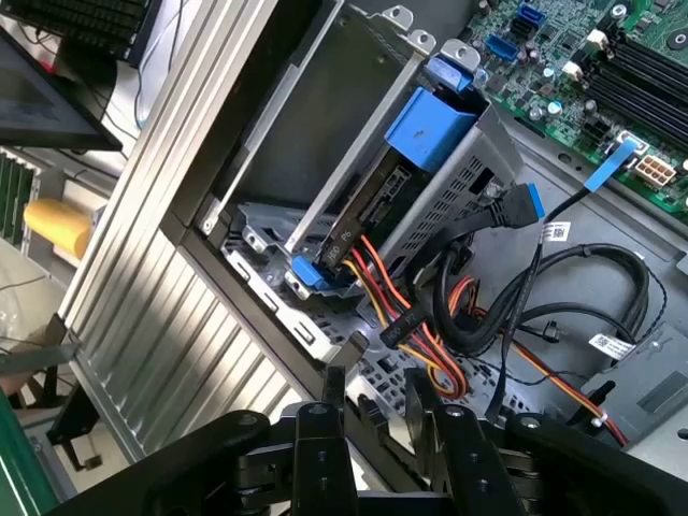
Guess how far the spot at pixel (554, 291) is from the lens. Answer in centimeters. 29.7 cm.
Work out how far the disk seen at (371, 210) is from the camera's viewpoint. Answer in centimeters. 19.6 cm.
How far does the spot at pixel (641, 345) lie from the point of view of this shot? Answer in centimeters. 22.7 cm.
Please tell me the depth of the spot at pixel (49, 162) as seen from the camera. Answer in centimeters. 71.7 cm.
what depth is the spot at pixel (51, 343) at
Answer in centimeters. 60.8 cm.
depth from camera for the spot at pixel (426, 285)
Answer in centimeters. 27.6 cm.
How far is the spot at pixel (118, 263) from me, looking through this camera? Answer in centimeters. 53.9 cm.
